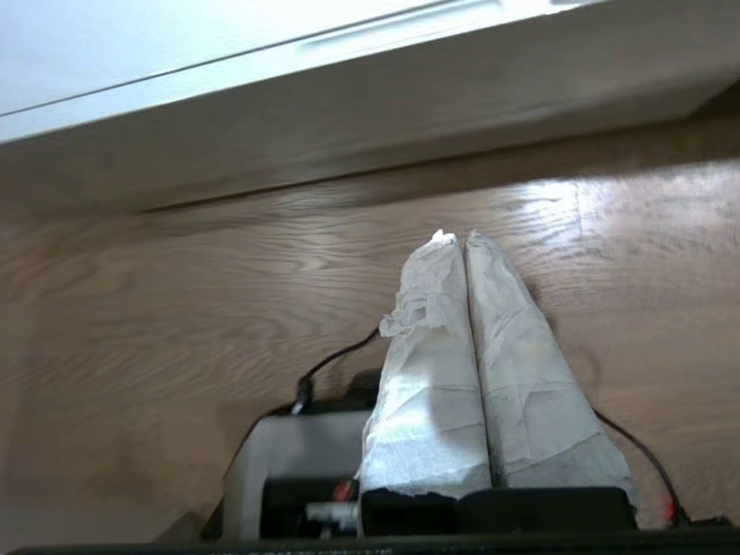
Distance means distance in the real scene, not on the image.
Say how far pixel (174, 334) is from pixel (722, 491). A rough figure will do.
43in
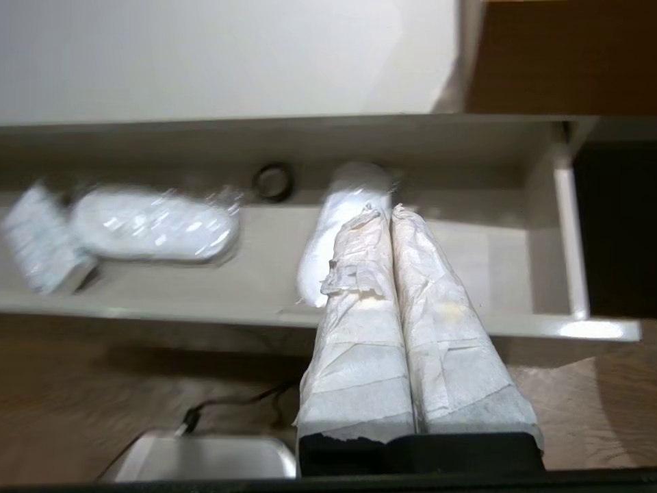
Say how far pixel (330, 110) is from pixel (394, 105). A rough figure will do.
3in
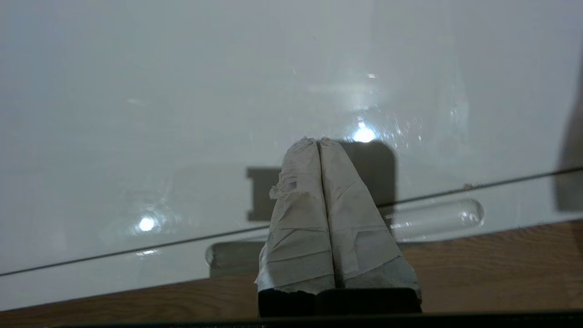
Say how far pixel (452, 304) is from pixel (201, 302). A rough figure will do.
24in
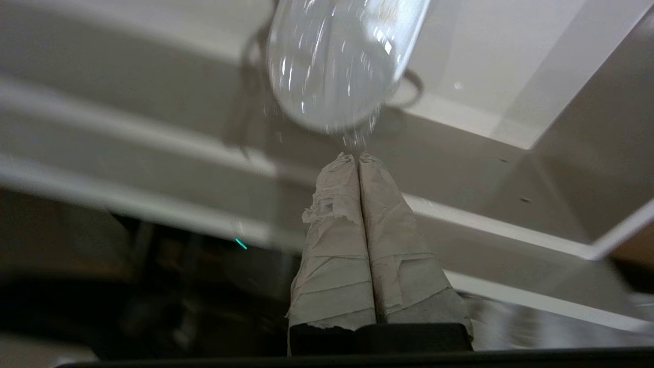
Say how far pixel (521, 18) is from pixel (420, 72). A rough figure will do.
8in
